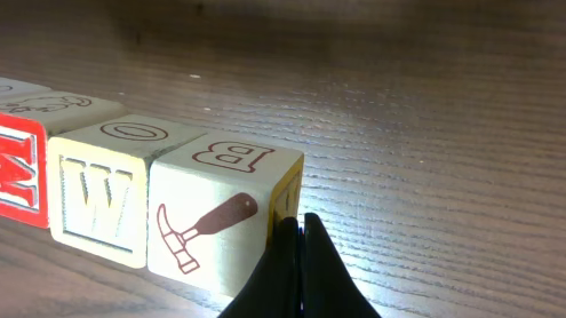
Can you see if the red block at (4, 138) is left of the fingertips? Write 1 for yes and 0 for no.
1
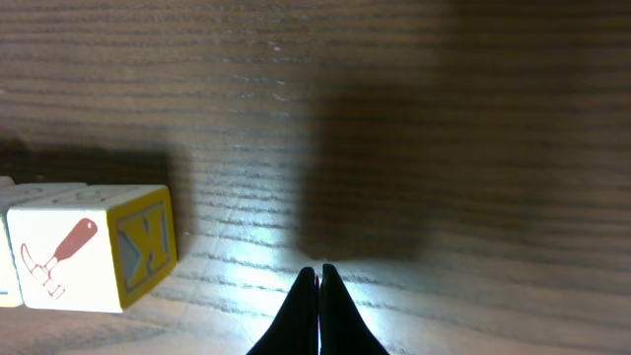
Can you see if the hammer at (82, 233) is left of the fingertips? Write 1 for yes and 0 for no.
1
